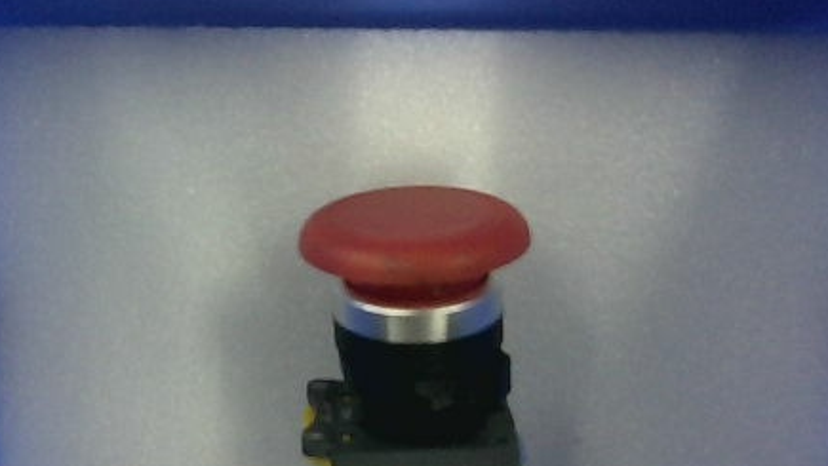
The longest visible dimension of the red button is 1.6 in.
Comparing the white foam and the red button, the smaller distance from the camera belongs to the red button.
